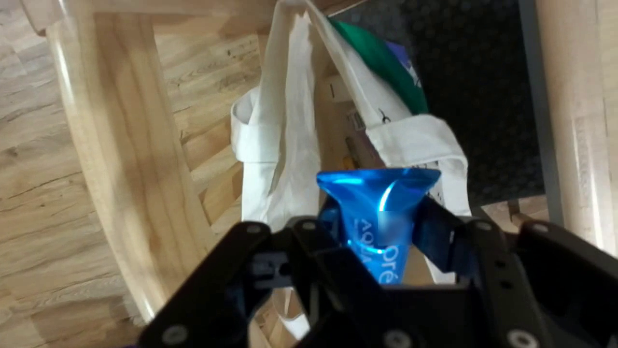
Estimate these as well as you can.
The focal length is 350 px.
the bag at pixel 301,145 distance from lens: 0.288 meters
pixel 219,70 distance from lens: 1.036 meters
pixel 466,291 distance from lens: 0.091 meters
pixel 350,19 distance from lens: 0.553 meters
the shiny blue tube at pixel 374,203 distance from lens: 0.143 meters
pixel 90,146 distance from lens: 0.177 meters
